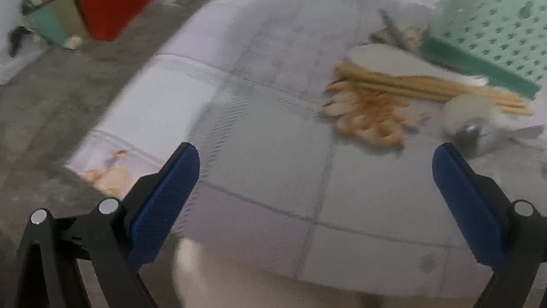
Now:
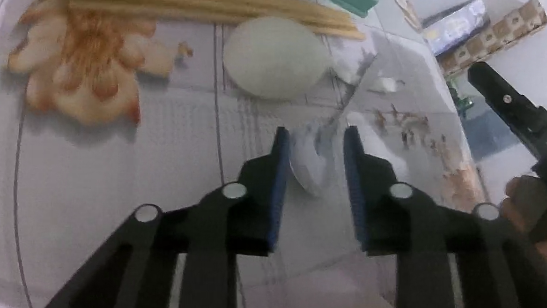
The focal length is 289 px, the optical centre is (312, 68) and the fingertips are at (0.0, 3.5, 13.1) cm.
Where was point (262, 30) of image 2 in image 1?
[462, 104]
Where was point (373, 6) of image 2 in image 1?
[539, 91]
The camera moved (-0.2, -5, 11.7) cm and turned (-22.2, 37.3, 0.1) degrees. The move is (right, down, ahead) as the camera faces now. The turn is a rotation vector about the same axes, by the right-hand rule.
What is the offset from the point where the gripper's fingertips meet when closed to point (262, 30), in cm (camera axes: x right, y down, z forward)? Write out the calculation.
Same point in image 1: (462, 104)
Lens distortion: too large to triangulate
Estimated depth: about 19.0 cm
Right of the camera = (x - centre x) * depth / focal length = (262 - 312) * 19.0 / 289 = -3.3 cm
Down from the camera = (y - centre y) * depth / focal length = (30 - 68) * 19.0 / 289 = -2.5 cm
Offset = (right, down, depth) - fingertips = (-3.3, -2.5, 19.0) - (0.0, 3.5, 13.1) = (-3.3, -6.0, 5.9) cm
If I closed now, would that point be between the fingertips? no
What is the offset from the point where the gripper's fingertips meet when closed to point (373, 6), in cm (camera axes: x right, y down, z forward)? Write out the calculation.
Same point in image 1: (539, 91)
Lens distortion: too large to triangulate
Estimated depth: about 32.8 cm
Right of the camera: about 7.1 cm
Down from the camera: about -7.2 cm
Offset = (right, down, depth) - fingertips = (7.1, -7.2, 32.8) - (0.0, 3.5, 13.1) = (7.1, -10.7, 19.7) cm
If I closed now, would that point be between the fingertips? no
